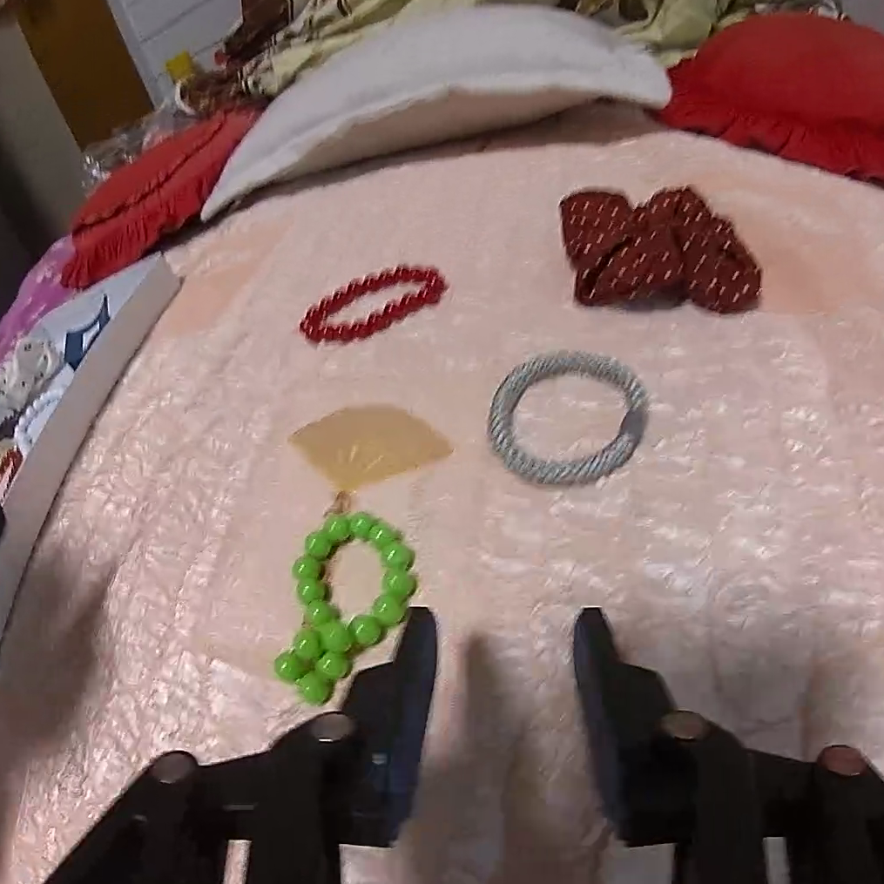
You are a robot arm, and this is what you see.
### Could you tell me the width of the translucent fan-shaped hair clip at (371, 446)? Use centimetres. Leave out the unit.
5.1

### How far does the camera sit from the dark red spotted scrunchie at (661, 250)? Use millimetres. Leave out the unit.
203

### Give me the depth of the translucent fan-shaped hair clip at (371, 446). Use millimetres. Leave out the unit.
204

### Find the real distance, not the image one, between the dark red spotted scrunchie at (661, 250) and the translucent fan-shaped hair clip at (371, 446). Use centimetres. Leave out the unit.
14.5

